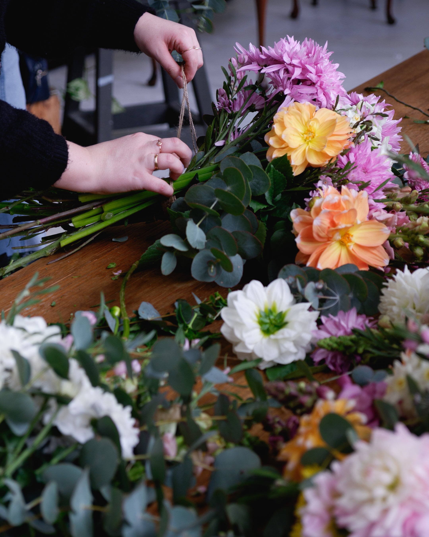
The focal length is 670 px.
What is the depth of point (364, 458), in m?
0.479
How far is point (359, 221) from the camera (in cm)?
68.4
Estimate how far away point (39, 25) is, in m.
1.010
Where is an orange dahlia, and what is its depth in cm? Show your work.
Location: (339, 231)
Endpoints: (292, 218), (382, 243)
Span in the image = √((382 - 292)² + (243 - 218)²) = 93 px
Real span ≈ 9.6 cm
Depth = focal length · real span / span in the image = 670 · 9.6 / 93 = 69.2 cm
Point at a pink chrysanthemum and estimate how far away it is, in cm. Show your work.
Location: (296, 70)
Endpoints: (235, 47), (345, 90)
Span in the image = √((345 - 235)² + (90 - 47)²) = 118 px
Real span ≈ 14.2 cm
Depth = focal length · real span / span in the image = 670 · 14.2 / 118 = 80.6 cm
